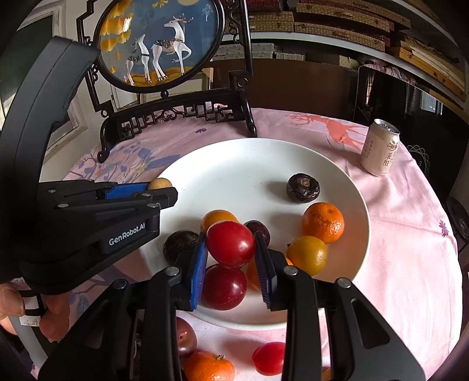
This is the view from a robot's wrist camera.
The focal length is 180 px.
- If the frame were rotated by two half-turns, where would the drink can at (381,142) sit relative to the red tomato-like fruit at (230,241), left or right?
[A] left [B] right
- [B]
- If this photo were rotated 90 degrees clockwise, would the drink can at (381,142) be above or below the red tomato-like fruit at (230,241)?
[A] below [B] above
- [A]
